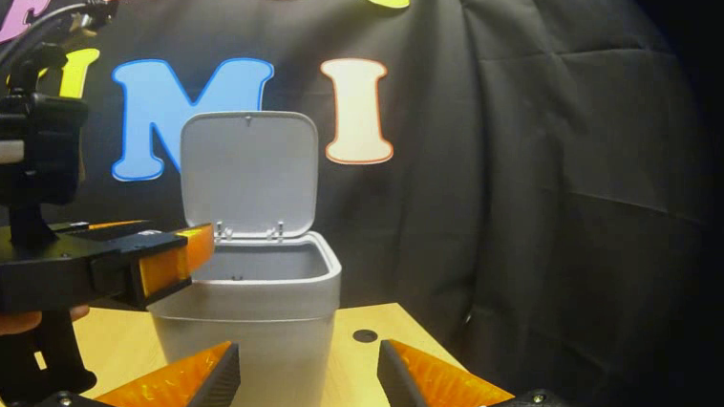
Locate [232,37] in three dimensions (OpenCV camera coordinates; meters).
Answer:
(-0.274, -0.441, 0.555)

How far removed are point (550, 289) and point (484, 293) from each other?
21.0 centimetres

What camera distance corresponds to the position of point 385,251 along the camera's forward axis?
0.76 meters

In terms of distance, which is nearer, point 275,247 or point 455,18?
point 275,247

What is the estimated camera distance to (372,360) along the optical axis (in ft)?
1.68

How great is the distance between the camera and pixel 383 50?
0.69 metres

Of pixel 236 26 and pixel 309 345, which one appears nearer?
pixel 309 345

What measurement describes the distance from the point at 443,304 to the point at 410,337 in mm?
266

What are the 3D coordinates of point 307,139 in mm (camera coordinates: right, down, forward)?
(-75, -102, 414)

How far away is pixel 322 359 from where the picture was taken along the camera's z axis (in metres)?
0.29

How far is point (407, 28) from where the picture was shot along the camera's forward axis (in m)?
0.71

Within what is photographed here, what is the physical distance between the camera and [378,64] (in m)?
0.69

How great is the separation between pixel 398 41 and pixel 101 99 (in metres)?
0.75

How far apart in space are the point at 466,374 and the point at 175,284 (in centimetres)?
15.7

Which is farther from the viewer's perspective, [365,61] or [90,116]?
[365,61]

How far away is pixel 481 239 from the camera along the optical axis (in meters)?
0.82

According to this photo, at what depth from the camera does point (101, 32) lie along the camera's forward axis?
0.41 meters

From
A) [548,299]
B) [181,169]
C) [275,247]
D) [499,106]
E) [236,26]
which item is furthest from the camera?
[499,106]

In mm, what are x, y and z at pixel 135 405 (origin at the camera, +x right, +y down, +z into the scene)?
(-74, 79, 58)

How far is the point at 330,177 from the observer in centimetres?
68.1

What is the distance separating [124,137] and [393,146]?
62.3cm

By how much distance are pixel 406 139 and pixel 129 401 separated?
75.3cm

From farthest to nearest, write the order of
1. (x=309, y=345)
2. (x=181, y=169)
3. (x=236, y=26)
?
(x=236, y=26) → (x=181, y=169) → (x=309, y=345)
